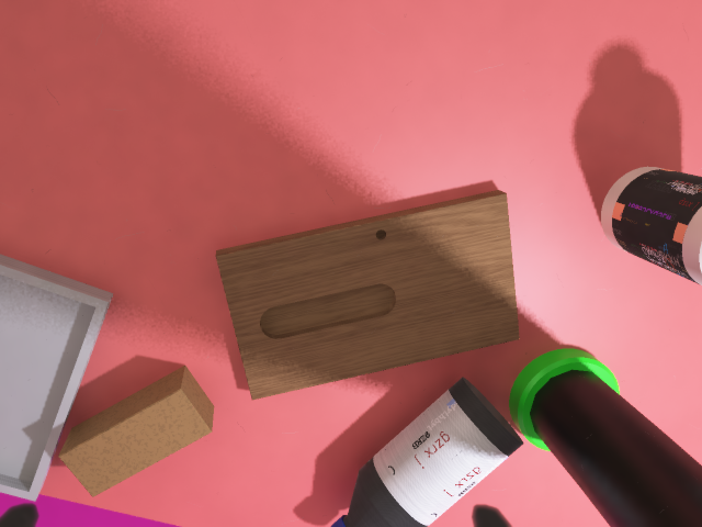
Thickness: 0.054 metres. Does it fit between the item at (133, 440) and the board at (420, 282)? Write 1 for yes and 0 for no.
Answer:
0
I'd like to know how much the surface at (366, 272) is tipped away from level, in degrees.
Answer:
0
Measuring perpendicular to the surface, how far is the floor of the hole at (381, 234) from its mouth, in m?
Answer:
0.005
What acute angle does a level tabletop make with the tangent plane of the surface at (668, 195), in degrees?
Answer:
90
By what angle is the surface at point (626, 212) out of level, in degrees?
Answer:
90
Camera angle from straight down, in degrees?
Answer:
20
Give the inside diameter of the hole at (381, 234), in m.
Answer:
0.008
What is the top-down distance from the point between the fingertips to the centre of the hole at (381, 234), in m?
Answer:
0.104
